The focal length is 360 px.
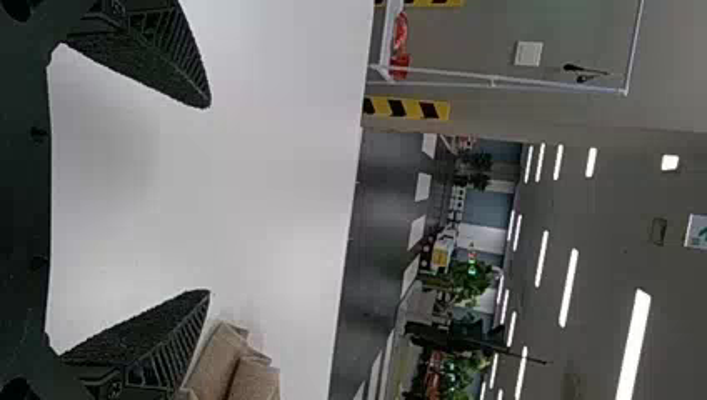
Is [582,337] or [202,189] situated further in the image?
[582,337]

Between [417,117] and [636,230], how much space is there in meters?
3.29

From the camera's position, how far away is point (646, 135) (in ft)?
6.15

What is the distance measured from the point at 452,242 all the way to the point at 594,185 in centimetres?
429.0

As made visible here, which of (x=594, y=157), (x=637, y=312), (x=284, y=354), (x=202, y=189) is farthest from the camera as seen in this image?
(x=594, y=157)

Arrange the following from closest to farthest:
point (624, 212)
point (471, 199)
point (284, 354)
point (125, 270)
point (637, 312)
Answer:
1. point (125, 270)
2. point (284, 354)
3. point (637, 312)
4. point (624, 212)
5. point (471, 199)

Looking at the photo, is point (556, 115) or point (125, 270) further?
point (556, 115)

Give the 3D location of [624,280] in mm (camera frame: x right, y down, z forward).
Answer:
(2970, 905, 3924)

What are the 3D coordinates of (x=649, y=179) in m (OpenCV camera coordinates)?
(3.086, -0.202, 3.730)

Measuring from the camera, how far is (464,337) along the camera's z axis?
20.912 ft

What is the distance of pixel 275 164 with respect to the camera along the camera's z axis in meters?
0.36

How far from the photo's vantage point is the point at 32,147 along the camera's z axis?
0.09m

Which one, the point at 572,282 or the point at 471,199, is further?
the point at 471,199

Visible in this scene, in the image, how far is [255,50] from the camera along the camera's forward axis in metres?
0.31

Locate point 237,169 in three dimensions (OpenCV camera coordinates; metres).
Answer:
(-0.099, -0.025, 0.307)

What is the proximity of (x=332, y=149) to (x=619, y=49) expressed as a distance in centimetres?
197.3

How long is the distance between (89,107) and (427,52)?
2134 millimetres

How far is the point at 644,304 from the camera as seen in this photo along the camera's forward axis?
131.80 inches

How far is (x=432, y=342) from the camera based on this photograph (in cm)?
679.2

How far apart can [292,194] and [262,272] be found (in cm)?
9.3

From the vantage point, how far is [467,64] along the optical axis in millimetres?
2013

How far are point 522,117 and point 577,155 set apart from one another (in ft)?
18.73

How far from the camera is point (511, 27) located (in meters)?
1.93
